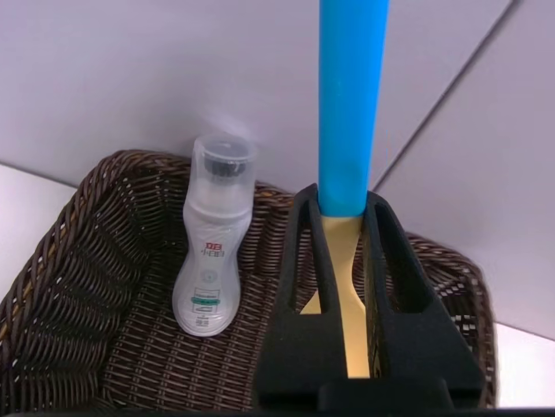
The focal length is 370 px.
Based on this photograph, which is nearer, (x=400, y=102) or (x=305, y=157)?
(x=400, y=102)

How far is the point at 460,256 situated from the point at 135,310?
264 millimetres

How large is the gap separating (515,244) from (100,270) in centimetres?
30.4

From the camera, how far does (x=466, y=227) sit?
0.855 feet

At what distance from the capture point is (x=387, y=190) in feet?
0.823

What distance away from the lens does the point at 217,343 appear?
0.311 metres

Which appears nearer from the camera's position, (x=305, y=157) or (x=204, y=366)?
(x=305, y=157)

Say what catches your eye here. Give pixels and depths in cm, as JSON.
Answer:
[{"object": "spoon", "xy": [350, 104], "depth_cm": 9.5}, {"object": "basket", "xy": [57, 289], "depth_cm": 23.7}]

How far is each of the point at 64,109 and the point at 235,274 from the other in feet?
0.553

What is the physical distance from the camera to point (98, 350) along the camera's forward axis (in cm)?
28.6

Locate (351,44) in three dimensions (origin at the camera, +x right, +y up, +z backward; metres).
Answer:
(0.017, 0.038, -0.085)

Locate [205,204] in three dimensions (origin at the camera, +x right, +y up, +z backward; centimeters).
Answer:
(-4.3, 0.3, -23.1)

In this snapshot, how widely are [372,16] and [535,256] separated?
0.269 meters

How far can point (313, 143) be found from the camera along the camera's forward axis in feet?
0.768

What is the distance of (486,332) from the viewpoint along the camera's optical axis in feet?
0.831

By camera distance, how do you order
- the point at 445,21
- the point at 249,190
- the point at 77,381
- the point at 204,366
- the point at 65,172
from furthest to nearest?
the point at 65,172 → the point at 204,366 → the point at 77,381 → the point at 249,190 → the point at 445,21

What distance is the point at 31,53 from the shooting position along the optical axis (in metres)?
0.239

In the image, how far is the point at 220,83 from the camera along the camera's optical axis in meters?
0.216
